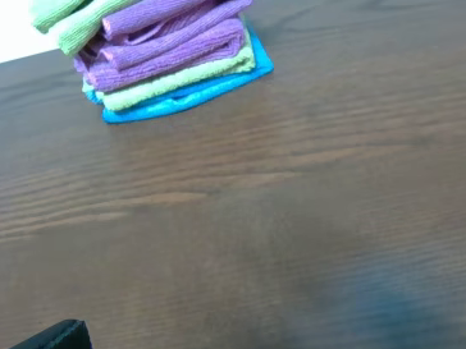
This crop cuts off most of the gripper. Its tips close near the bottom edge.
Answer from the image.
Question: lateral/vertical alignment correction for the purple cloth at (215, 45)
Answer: Left 5 cm; up 3 cm

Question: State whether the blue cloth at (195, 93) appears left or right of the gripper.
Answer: Left

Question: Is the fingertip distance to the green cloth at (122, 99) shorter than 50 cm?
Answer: Yes

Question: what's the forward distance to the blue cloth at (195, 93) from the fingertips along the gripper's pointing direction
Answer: Approx. 33 cm

